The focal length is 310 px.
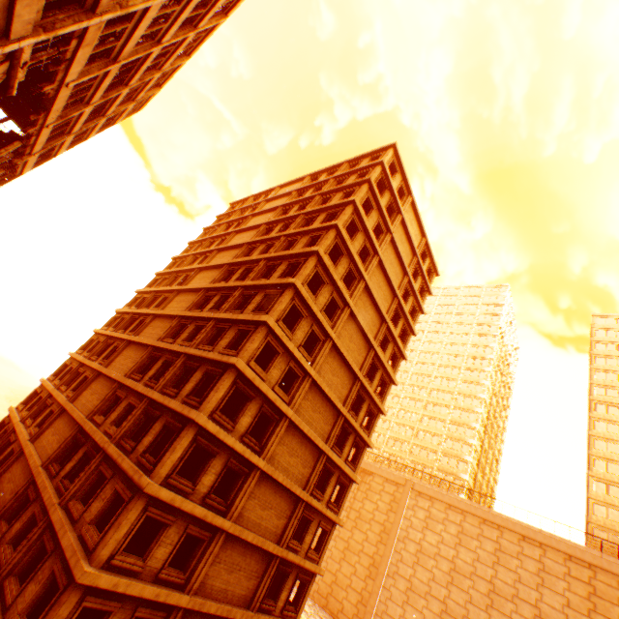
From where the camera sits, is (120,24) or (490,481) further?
(490,481)

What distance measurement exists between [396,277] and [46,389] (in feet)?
109

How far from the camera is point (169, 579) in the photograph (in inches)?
529

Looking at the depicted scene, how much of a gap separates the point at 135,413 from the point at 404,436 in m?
53.7

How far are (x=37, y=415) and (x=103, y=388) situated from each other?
27.3 feet

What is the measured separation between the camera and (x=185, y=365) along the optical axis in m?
18.4

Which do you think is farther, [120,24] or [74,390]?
[74,390]

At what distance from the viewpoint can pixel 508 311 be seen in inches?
2867

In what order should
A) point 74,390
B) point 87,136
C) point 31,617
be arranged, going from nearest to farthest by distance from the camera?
1. point 31,617
2. point 74,390
3. point 87,136

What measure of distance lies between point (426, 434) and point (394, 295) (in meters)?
40.5

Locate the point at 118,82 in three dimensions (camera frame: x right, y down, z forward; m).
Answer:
(-11.73, -13.92, 19.00)

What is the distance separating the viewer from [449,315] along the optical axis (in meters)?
74.5

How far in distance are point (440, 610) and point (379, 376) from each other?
29612mm

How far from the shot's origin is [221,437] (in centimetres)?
1488

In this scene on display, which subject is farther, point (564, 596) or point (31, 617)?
point (564, 596)

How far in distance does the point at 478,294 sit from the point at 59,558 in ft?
266

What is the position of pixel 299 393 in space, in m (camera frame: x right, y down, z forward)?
(-0.63, 5.18, 19.17)

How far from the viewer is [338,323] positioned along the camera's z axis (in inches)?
866

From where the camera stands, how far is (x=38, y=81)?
1486 centimetres

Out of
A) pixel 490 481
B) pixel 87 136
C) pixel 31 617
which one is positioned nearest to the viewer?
pixel 31 617

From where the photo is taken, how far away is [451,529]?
38688mm

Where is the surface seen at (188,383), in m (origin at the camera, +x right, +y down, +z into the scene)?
(-6.66, 4.06, 16.98)

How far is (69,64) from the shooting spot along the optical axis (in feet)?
41.5
